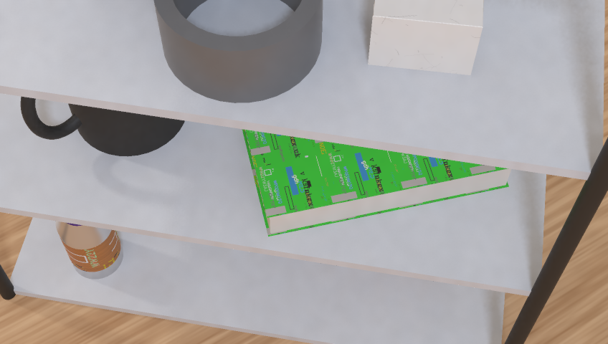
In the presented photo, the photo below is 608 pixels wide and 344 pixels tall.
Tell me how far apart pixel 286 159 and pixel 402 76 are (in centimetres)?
15.0

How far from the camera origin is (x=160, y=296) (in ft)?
2.747

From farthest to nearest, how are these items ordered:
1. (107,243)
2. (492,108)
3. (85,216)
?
(107,243) → (85,216) → (492,108)

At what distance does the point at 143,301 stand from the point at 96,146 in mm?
174

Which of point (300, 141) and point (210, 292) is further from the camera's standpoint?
point (210, 292)

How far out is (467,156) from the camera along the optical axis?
0.539 metres

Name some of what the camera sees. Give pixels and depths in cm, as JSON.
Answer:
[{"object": "block", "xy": [426, 34], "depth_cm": 54.0}]

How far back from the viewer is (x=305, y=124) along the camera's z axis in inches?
21.54

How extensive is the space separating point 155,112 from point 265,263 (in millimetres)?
324

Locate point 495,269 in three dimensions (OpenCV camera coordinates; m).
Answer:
(0.136, 0.069, 0.676)

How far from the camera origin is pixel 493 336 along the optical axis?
0.819 meters

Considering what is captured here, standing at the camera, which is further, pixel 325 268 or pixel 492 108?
pixel 325 268

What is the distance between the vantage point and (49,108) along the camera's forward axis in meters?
0.747

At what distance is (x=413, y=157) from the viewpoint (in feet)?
2.265

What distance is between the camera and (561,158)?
0.536 meters

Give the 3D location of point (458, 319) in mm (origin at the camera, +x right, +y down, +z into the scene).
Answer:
(134, 128, 827)

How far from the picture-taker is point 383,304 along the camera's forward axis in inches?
32.86

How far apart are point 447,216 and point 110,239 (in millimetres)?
292
